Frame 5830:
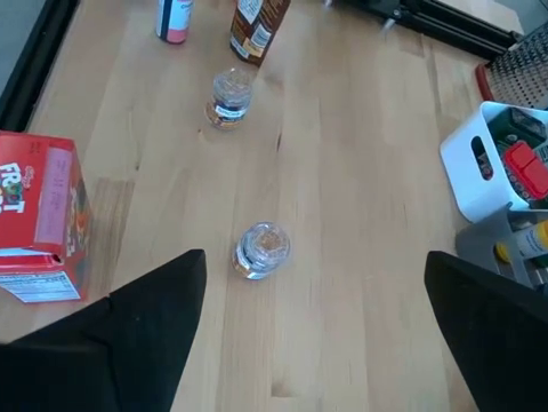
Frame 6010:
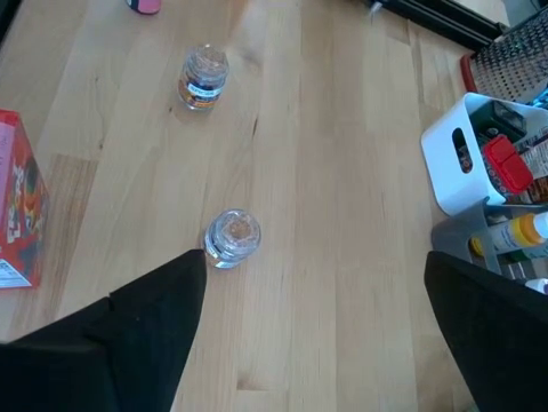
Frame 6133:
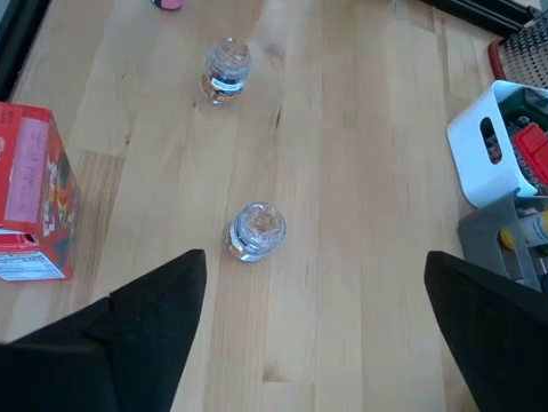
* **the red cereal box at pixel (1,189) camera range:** 17.4 centimetres
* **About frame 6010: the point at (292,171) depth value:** 39.7 centimetres
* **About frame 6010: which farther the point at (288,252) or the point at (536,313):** the point at (288,252)
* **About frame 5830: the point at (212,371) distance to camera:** 30.4 centimetres
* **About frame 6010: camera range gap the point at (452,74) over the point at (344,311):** 22.1 centimetres
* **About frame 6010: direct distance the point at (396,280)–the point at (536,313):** 35.2 centimetres
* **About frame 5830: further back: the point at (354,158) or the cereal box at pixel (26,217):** the point at (354,158)
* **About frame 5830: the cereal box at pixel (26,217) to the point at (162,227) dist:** 15.2 centimetres
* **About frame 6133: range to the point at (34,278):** 26.3 centimetres
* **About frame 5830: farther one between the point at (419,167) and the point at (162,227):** the point at (419,167)
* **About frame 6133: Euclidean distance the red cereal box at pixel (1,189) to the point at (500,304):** 20.1 centimetres
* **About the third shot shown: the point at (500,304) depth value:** 7.4 centimetres
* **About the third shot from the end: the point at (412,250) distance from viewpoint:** 42.2 centimetres
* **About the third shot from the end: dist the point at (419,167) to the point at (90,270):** 39.5 centimetres
